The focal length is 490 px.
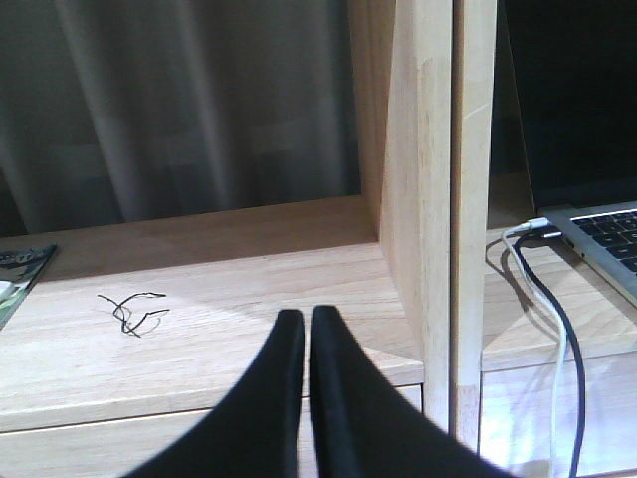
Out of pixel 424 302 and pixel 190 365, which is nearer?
pixel 424 302

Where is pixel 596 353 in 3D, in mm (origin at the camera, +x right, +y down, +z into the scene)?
(205, 95, 350)

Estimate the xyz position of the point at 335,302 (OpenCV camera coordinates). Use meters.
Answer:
(0.025, 0.070, 0.410)

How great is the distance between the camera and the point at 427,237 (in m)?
0.295

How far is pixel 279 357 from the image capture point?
0.091m

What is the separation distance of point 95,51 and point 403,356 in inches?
19.45

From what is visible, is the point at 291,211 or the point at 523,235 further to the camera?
the point at 291,211

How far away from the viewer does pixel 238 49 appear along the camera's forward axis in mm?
603

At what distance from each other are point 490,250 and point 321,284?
16.2cm

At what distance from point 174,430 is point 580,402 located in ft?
0.945

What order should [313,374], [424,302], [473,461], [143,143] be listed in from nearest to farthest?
[473,461]
[313,374]
[424,302]
[143,143]

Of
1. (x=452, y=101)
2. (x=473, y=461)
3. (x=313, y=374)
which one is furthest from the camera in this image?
(x=452, y=101)

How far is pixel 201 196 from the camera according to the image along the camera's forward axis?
2.217 feet

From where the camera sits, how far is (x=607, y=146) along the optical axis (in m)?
0.494

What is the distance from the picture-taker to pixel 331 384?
0.082 m

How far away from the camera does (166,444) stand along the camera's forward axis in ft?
1.174

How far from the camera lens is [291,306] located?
413 millimetres

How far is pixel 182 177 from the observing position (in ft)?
2.195

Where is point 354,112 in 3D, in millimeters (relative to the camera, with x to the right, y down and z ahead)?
(62, -137, 635)

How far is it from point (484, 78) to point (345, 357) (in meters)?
0.216

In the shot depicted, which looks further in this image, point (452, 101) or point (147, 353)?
point (147, 353)

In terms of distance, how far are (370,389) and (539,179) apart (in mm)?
477
